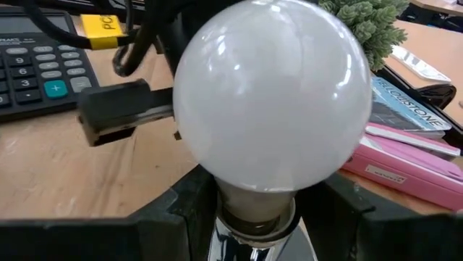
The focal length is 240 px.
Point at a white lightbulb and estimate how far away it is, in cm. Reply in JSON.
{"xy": [272, 90], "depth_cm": 5.5}
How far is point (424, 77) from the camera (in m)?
0.512
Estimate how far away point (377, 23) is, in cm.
25.7
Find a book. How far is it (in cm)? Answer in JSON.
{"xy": [399, 112], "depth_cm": 33.8}
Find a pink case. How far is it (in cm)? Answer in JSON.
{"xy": [391, 162], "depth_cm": 22.3}
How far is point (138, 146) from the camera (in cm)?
21.6
